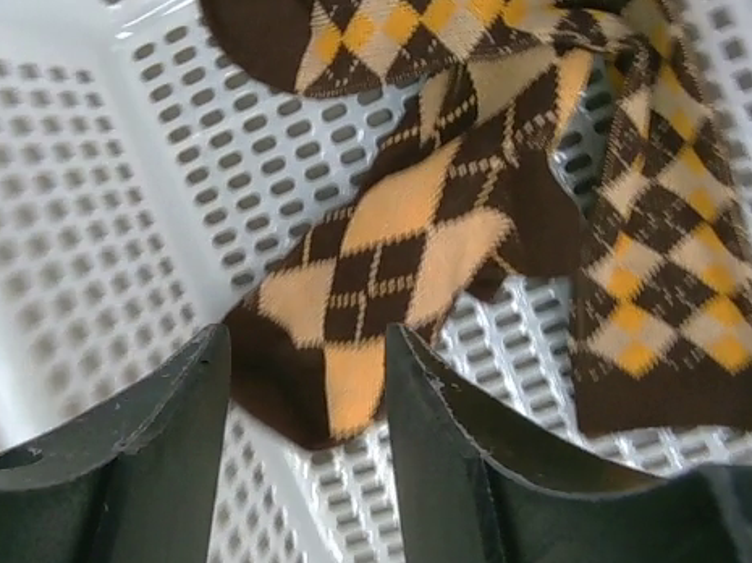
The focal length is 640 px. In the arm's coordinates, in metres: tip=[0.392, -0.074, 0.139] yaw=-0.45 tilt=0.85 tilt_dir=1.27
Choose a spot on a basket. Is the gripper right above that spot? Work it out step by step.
Basket: at (92, 182)
Where the gripper would land: (347, 298)
Error right in the picture: about -0.095 m
Error up in the picture: about 0.042 m
Picture right, in the arm's axes = (cos(yaw), sin(yaw)) = (cos(-0.45), sin(-0.45)) = (0.900, -0.435)
Picture up, in the arm's axes = (-sin(yaw), cos(yaw)) = (0.435, 0.900)
Move = error right * picture right + error up * picture up = -0.095 * (0.900, -0.435) + 0.042 * (0.435, 0.900) = (-0.067, 0.079) m
Target = tip + move = (0.392, -0.074) + (-0.067, 0.079) = (0.325, 0.005) m
Distance to move = sqrt((-0.067)^2 + 0.079^2) = 0.104 m
Lined up (within 0.02 m)? 0.104 >= 0.02, so no
